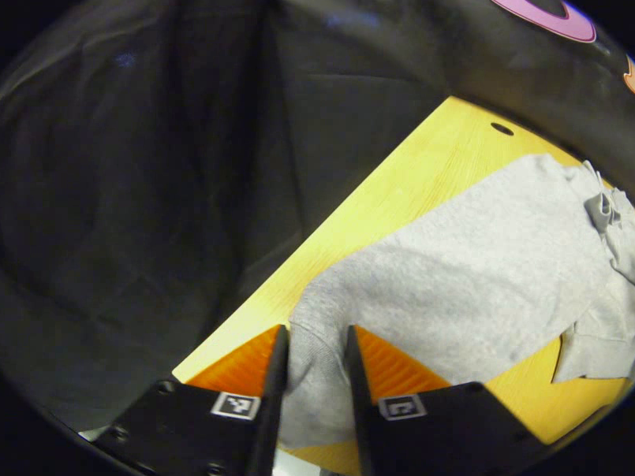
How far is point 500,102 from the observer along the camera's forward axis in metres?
0.385

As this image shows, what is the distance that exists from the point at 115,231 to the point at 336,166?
60.1cm

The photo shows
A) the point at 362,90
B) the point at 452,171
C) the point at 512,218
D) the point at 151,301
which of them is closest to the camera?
the point at 512,218

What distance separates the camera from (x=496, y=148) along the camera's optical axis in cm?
31.8

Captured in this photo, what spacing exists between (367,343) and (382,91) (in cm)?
59.9

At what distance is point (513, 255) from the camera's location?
17.1 centimetres

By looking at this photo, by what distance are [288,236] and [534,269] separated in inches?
31.08

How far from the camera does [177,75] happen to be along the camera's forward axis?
246 millimetres

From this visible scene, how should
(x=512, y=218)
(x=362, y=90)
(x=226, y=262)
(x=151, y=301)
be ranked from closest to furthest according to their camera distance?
(x=512, y=218), (x=151, y=301), (x=362, y=90), (x=226, y=262)

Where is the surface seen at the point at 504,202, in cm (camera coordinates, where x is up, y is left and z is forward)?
(4.2, -20.2, 21.6)

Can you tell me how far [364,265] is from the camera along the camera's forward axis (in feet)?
0.541

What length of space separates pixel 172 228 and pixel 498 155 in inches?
22.48

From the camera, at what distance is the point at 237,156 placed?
1.607ft

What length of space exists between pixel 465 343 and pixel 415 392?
7.9cm

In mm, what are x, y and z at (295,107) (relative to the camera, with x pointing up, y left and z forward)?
(377, 57, 562)

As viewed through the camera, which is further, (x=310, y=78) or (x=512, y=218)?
(x=310, y=78)

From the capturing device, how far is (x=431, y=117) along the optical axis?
380mm

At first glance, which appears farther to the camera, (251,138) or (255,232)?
(255,232)

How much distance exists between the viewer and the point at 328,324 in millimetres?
136

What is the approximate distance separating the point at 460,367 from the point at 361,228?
0.143 metres

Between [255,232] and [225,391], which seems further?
[255,232]

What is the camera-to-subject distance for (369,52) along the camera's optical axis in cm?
39.7

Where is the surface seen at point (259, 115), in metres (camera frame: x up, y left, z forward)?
(0.318, 0.133, 0.504)
